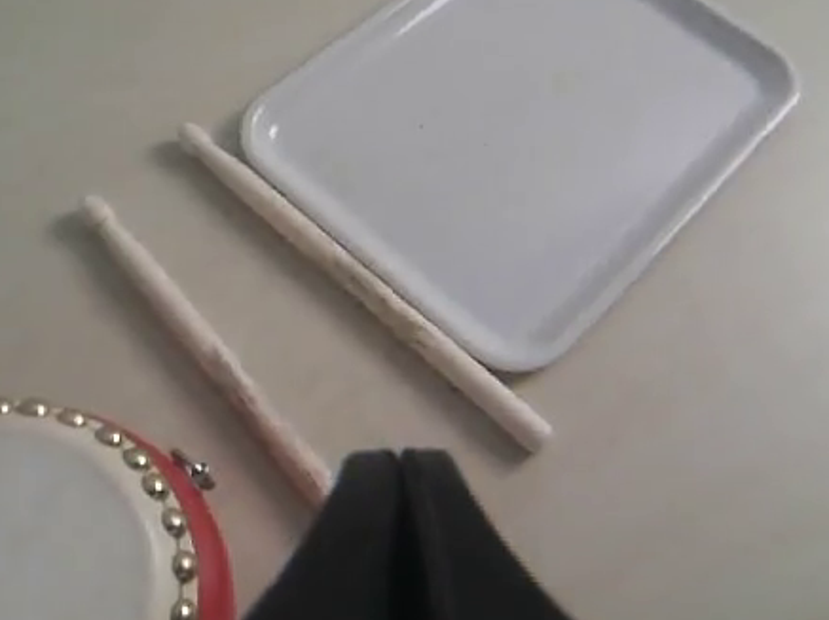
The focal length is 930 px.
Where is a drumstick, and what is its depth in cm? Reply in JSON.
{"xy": [412, 327], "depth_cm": 41.5}
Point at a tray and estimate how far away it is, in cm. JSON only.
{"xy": [520, 127], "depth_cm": 48.2}
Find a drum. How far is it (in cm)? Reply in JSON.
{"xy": [6, 569], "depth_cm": 25.6}
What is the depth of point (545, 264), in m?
0.442
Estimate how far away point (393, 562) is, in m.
0.093
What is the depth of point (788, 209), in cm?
47.4
